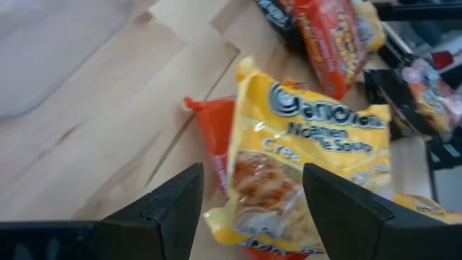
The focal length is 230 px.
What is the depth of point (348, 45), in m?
0.289
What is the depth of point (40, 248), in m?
0.036
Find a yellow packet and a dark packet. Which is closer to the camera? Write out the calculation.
Yellow packet: pixel (296, 128), depth ≈ 15.0 cm
Dark packet: pixel (279, 16), depth ≈ 28.1 cm
Depths: 15.0 < 28.1
Closer: yellow packet
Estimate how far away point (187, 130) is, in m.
0.181
